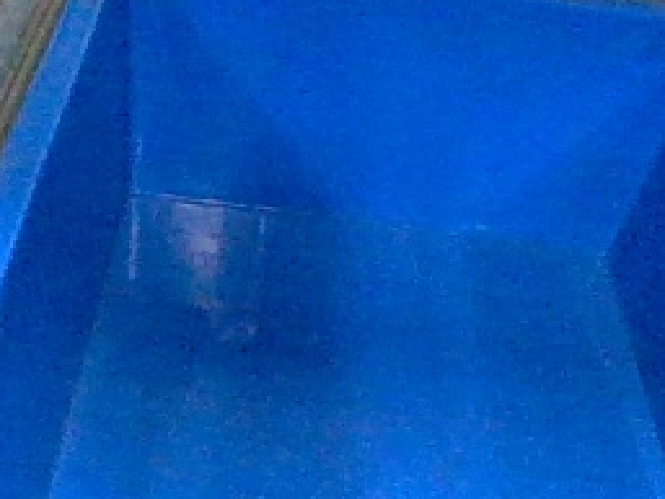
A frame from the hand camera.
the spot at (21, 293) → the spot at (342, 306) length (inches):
10.1
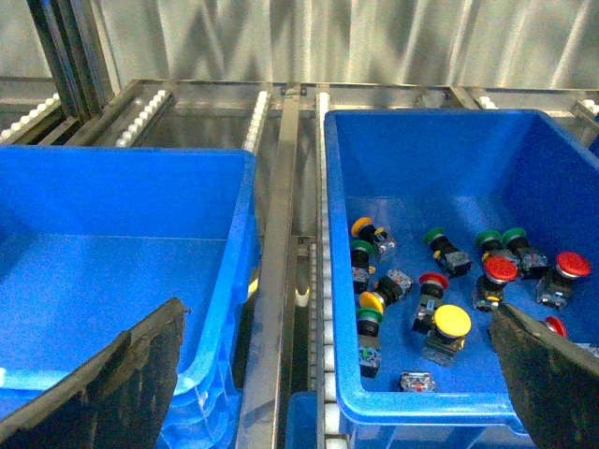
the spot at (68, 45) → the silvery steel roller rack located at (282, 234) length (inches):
28.5
